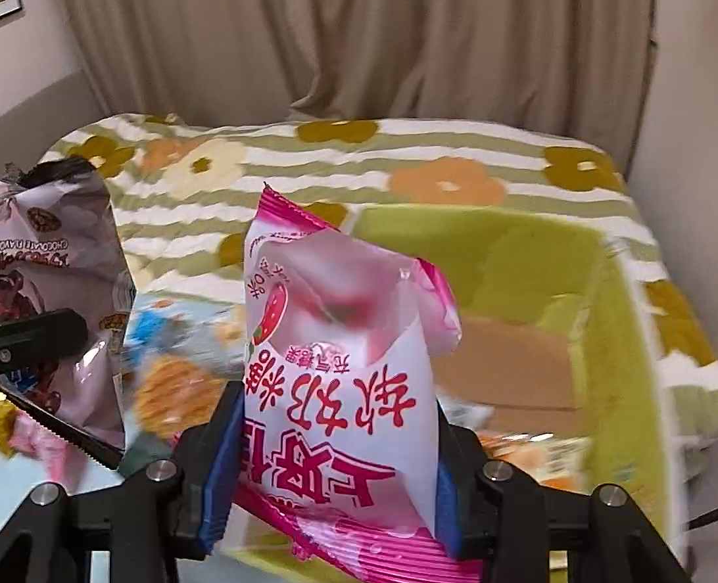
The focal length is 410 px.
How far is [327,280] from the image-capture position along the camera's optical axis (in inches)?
4.17

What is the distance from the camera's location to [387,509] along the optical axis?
9.1cm

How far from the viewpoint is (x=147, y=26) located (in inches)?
49.33

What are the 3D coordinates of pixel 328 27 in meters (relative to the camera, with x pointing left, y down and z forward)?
(0.086, -0.902, 1.163)

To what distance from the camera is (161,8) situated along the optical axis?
1.192 meters

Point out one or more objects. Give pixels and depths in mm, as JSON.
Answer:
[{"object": "pink milk-candy bag", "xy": [344, 369], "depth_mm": 97}, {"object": "green box", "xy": [575, 277], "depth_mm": 376}]

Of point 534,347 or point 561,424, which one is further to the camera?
point 534,347

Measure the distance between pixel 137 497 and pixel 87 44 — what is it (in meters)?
2.010

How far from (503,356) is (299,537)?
33.9 cm

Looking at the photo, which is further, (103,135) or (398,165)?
(103,135)

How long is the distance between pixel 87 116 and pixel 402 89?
4.400ft

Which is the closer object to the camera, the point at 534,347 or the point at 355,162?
the point at 534,347

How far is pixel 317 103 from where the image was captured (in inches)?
55.02

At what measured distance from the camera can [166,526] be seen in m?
0.063

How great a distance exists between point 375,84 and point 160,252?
965 millimetres

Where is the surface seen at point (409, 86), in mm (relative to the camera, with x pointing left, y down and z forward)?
(-201, -757, 1352)

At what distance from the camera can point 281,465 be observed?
0.320 feet

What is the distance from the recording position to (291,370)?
0.101 meters
